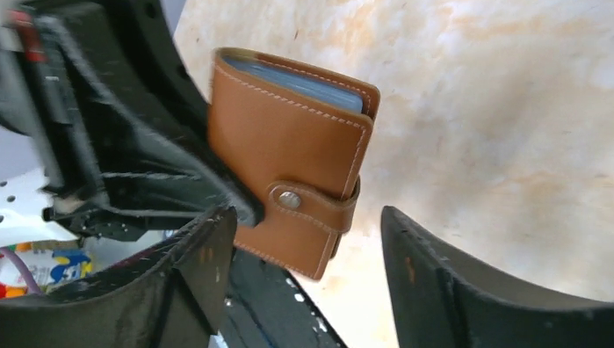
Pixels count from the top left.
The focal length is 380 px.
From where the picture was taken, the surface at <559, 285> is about 20.1 centimetres away.
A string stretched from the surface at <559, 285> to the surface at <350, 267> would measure 14.4 centimetres.
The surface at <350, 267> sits 30.3 centimetres from the camera.
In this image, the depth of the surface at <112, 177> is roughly 18.9 centimetres.
